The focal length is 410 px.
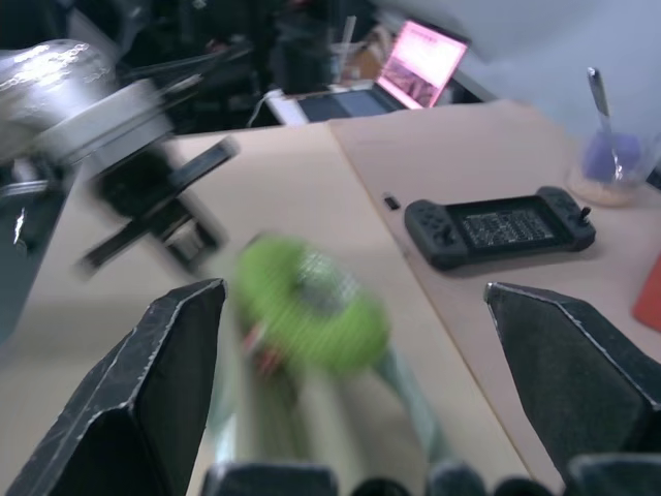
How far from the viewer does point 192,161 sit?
0.249m

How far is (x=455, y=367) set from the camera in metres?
0.357

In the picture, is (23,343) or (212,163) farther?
(23,343)

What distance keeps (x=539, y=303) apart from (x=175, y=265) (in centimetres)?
24.4

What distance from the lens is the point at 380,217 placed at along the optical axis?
0.525m

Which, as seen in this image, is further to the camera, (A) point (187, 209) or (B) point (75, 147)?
(A) point (187, 209)

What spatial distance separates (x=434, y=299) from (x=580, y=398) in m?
0.358

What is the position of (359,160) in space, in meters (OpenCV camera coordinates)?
(0.052, -0.136, 0.636)

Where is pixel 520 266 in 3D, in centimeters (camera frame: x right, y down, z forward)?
(21.9, 2.0, 46.0)

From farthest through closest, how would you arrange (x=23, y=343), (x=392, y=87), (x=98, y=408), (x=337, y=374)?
(x=392, y=87), (x=23, y=343), (x=337, y=374), (x=98, y=408)

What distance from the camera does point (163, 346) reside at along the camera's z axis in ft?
0.214

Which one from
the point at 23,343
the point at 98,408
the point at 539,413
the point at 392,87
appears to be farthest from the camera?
the point at 392,87

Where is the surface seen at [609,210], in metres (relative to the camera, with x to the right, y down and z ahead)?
(0.382, -0.051, 0.546)

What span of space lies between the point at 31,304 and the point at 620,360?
0.487 metres

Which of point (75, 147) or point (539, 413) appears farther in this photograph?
point (75, 147)

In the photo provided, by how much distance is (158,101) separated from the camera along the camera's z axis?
0.672 ft

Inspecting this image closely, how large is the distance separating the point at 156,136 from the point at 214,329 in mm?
151

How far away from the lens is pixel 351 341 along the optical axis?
181 mm

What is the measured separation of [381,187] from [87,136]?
17.05 inches

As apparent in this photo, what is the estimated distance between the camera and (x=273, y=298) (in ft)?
0.647

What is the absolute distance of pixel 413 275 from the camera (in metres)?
0.445

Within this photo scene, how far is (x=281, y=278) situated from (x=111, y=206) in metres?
0.129

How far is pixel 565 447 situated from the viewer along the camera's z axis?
0.240 feet
